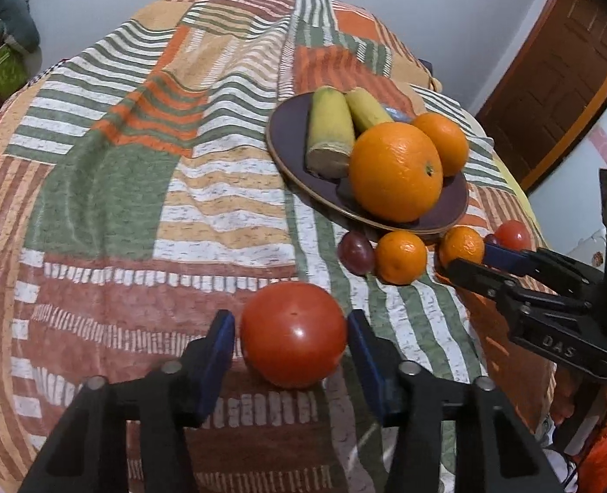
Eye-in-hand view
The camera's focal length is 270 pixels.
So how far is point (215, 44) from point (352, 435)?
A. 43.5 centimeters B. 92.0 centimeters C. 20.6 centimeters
A

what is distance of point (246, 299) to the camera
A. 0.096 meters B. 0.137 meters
B

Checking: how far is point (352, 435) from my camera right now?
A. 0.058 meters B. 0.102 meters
B

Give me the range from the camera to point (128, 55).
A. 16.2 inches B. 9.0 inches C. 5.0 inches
B

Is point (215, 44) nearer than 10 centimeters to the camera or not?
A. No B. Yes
A

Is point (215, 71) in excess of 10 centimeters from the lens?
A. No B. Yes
B

